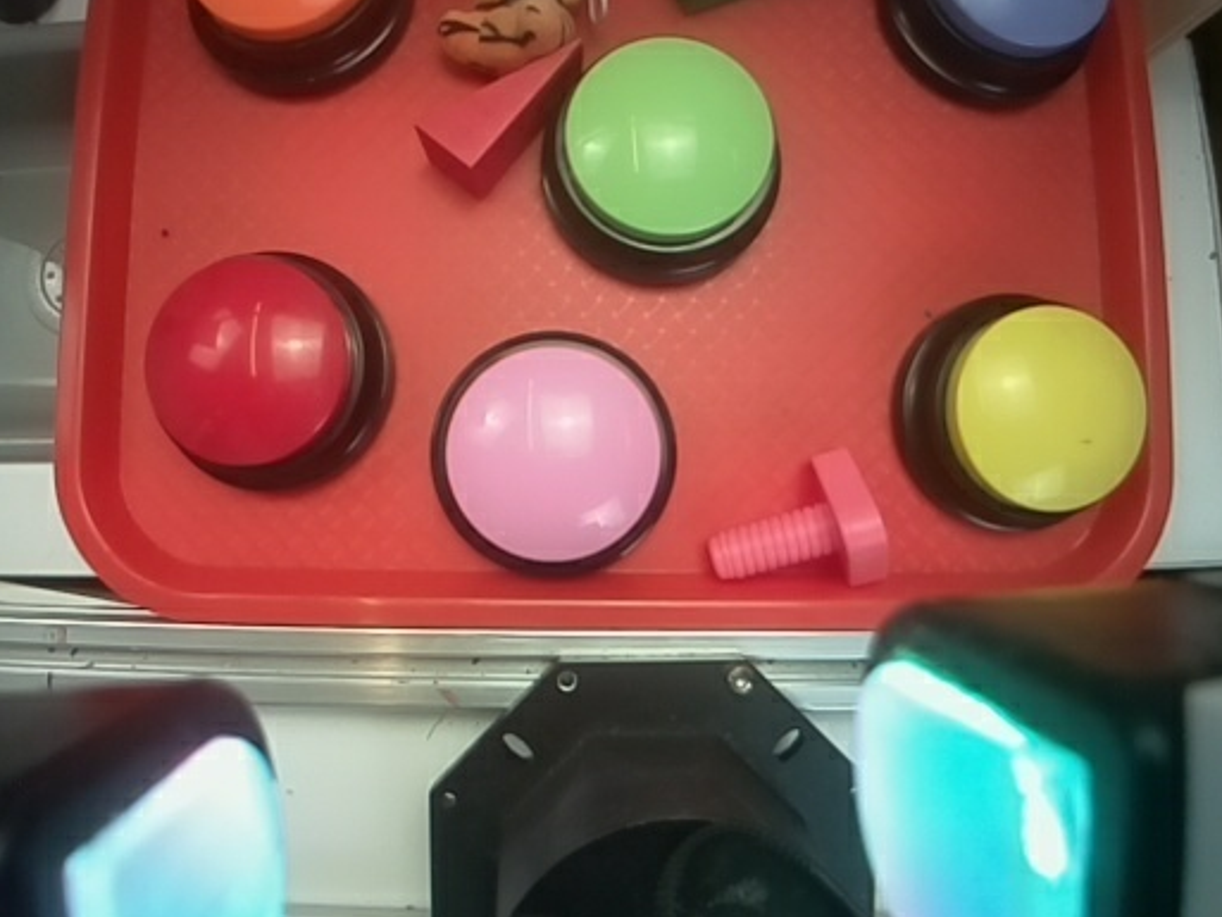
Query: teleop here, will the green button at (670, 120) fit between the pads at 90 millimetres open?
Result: yep
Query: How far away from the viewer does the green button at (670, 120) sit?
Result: 10.1 inches
